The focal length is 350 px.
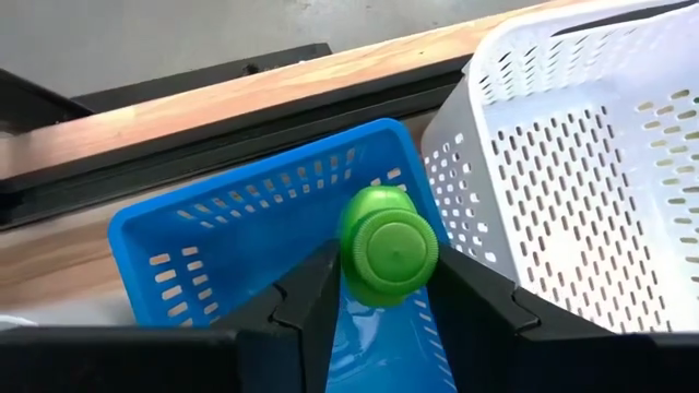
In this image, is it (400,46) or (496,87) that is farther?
(400,46)

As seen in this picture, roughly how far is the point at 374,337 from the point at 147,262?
0.367 feet

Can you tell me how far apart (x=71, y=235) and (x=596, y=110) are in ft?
0.946

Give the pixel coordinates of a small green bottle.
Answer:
[388,246]

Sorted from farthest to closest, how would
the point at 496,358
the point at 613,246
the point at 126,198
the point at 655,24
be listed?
the point at 613,246 → the point at 126,198 → the point at 655,24 → the point at 496,358

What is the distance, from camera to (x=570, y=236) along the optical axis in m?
0.194

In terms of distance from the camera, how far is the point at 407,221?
0.090 meters

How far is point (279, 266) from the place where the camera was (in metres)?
0.181

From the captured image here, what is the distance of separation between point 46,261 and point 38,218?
2.3 centimetres

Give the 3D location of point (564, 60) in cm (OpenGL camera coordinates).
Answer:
(9.1, 6.0, -15.1)

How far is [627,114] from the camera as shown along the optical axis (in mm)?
200

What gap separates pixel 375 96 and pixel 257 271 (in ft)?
0.352

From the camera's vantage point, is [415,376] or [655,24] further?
[415,376]

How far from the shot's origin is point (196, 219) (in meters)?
0.150

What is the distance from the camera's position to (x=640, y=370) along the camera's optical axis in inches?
1.43

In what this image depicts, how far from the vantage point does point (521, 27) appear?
0.363ft

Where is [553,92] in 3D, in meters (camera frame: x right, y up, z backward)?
(0.109, 0.058, -0.190)

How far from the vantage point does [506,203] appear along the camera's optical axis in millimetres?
108

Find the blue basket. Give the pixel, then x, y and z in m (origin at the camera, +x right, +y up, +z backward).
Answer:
(235, 236), at (-0.059, -0.019, -0.179)
